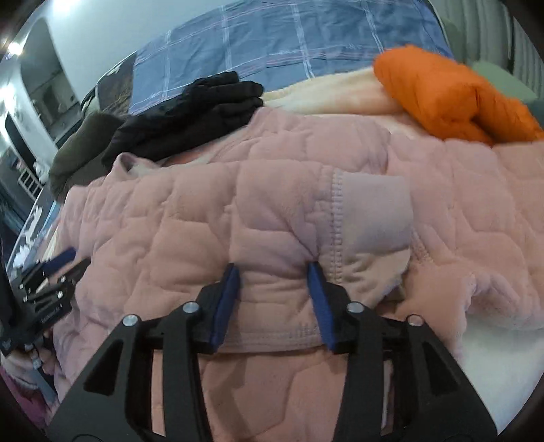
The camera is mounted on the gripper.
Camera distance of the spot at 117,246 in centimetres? Approximately 13.0 centimeters.
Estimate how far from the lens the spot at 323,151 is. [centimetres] Approximately 15.4 centimeters.
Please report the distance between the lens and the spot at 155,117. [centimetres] Approximately 24.3 centimeters.
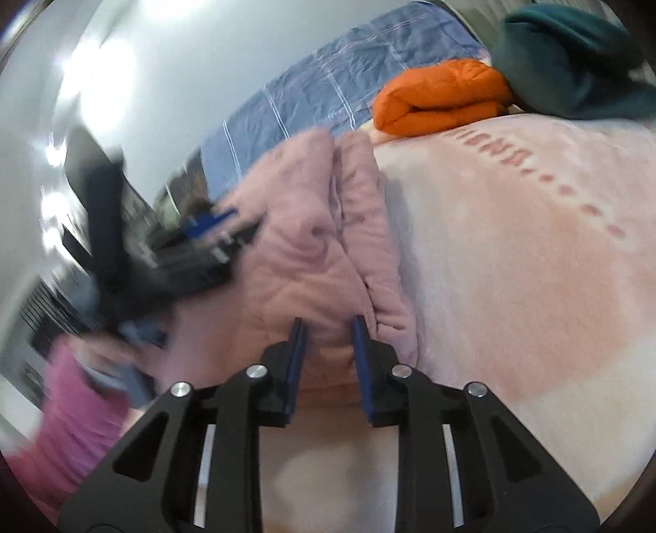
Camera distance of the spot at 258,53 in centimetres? Approximately 94.9 centimeters.
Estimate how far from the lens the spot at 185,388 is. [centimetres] Approximately 6.3 centimeters.
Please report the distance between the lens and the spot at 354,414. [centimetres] Approximately 11.6 centimeters.
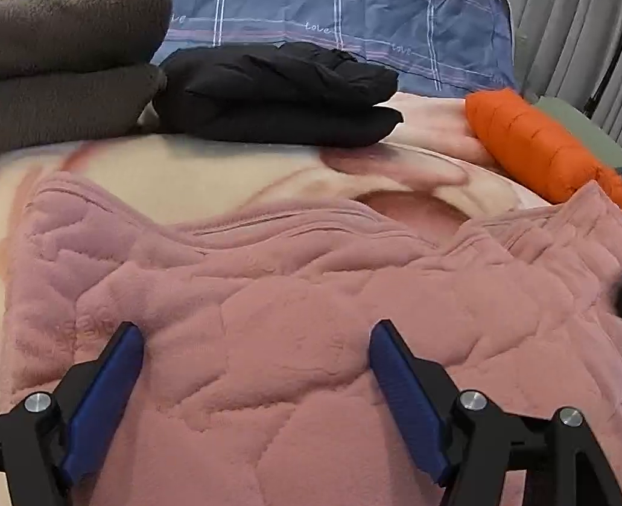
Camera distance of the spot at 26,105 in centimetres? Approximately 22.1 centimeters.
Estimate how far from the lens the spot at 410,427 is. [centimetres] Approximately 9.0 centimeters.
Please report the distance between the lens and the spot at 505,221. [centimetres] Approximately 28.1 centimeters.
